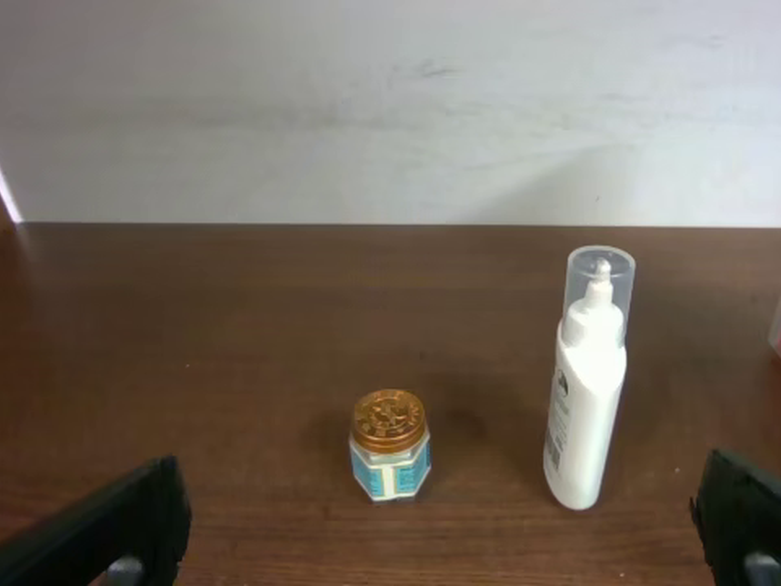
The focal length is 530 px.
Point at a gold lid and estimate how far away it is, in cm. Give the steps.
Location: (389, 425)
Endpoints: (353, 421), (425, 421)
Span in the image = 425 - 353 = 72 px
Real span ≈ 3.8 cm
Distance = focal length * real span / span in the image = 530 * 3.8 / 72 = 28.0 cm
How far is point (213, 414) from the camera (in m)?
0.36
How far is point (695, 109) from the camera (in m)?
0.56
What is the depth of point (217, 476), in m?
0.31
